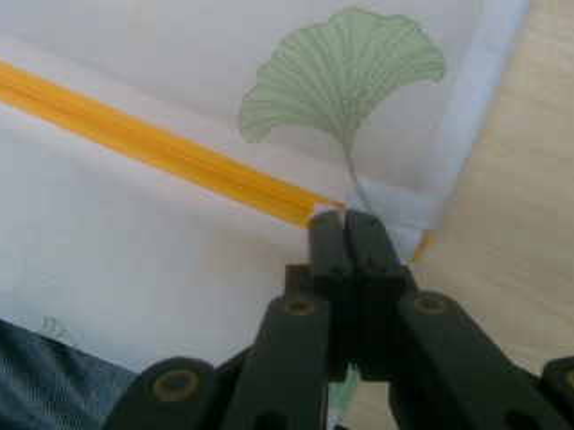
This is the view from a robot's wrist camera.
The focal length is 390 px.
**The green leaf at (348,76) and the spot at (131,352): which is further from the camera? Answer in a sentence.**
I'd go with the spot at (131,352).

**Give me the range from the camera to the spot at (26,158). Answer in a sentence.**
The camera is 13.3 centimeters from the spot at (26,158).

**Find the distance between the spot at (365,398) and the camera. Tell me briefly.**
13.0 centimeters.

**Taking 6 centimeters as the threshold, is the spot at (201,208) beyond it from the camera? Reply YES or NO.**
YES

